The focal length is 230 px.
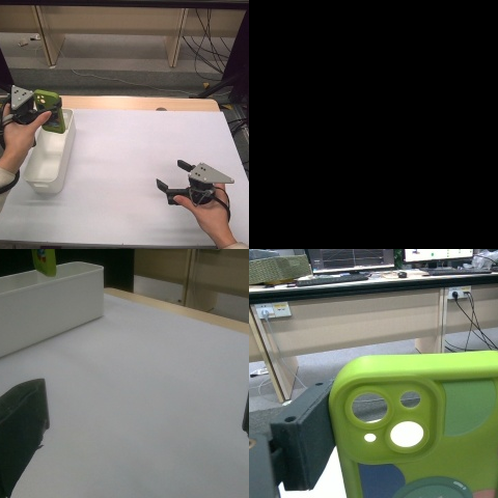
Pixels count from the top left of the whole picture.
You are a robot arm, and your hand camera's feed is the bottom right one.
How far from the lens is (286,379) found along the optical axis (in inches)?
70.50

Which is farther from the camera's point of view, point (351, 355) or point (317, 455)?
point (351, 355)

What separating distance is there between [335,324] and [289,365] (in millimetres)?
612

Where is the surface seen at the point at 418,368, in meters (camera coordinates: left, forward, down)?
(-0.015, 0.075, -0.002)

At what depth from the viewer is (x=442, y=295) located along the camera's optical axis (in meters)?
1.517

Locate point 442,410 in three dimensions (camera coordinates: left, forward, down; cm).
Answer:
(-2.4, 7.6, 1.3)

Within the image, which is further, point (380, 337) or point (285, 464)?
point (380, 337)

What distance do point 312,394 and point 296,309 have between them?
4.975 ft

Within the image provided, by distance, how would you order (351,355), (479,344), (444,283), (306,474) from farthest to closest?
(351,355) > (479,344) > (444,283) > (306,474)

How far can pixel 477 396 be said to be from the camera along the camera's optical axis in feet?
0.248

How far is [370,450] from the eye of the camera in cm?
8.5

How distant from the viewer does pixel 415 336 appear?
1705 millimetres

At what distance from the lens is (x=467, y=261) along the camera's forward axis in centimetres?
175.8

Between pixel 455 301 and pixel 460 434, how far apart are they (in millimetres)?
1662

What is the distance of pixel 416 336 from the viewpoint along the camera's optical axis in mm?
1708

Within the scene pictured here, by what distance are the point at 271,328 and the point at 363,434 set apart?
5.203 feet

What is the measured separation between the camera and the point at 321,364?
89.69 inches
